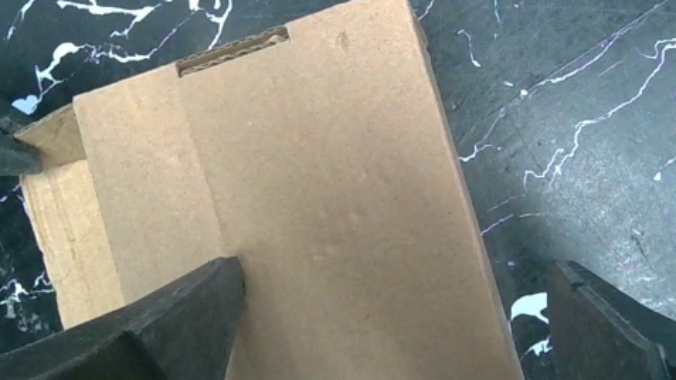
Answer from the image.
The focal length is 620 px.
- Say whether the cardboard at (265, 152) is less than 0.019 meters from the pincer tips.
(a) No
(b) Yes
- a
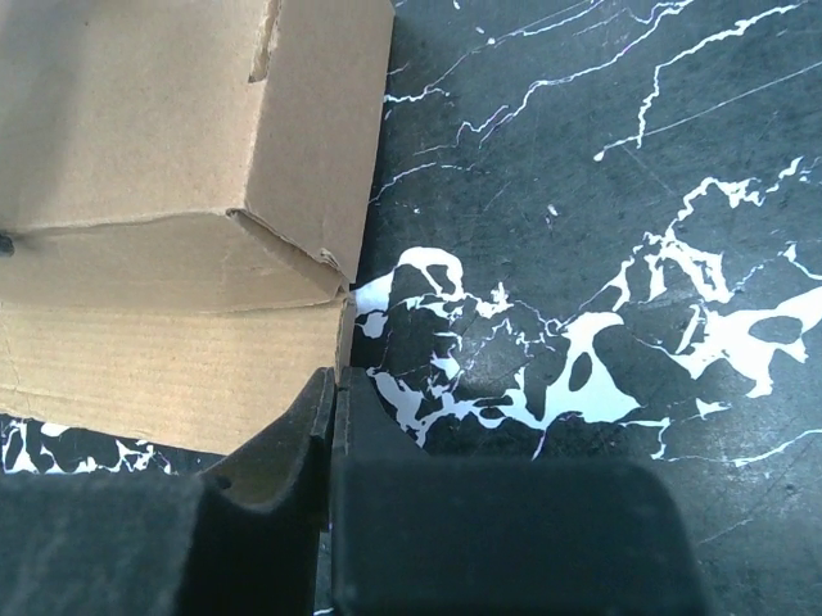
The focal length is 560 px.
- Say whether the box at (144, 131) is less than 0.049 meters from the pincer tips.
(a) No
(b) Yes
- a
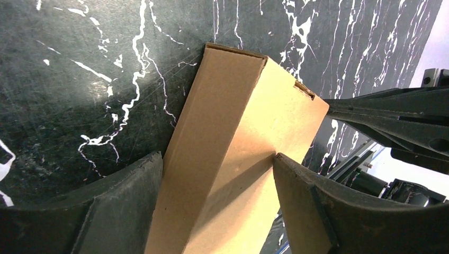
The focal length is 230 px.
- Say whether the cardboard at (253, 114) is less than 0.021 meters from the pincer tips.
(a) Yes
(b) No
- b
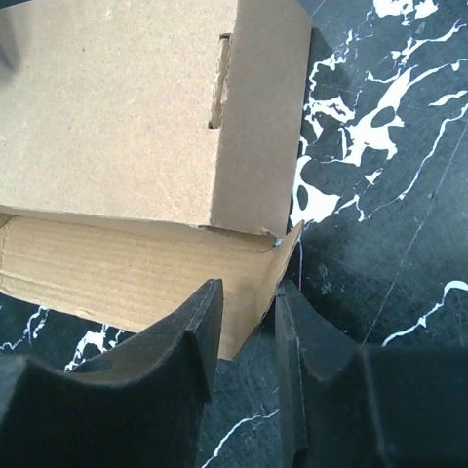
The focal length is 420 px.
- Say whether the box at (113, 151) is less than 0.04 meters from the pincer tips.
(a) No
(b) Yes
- a
